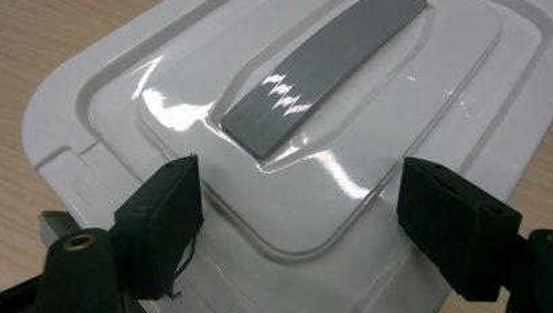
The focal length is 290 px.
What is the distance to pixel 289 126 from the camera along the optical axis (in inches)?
5.77

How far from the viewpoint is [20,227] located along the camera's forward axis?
229 mm

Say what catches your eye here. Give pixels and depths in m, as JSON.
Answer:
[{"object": "grey handle", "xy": [326, 69], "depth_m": 0.170}, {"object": "lid", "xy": [340, 129], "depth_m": 0.156}]

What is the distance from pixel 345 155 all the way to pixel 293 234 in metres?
0.05

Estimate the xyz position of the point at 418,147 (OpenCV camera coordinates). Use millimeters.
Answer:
(71, -5, 146)

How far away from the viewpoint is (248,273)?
106 mm

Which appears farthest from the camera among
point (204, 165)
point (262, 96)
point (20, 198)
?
point (20, 198)

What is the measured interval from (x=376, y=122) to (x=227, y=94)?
0.09 meters

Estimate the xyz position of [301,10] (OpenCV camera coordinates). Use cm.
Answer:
(1.7, -10.1, 20.1)

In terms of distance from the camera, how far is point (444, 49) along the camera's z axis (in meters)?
0.18

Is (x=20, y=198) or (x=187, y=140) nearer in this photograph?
(x=187, y=140)

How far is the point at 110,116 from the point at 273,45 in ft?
0.35

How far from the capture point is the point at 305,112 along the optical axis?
154 mm

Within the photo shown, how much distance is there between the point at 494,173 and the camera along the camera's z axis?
129mm

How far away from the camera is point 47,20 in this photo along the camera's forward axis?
33.9 cm

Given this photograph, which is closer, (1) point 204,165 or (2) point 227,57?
(1) point 204,165

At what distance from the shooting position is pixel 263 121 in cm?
15.2
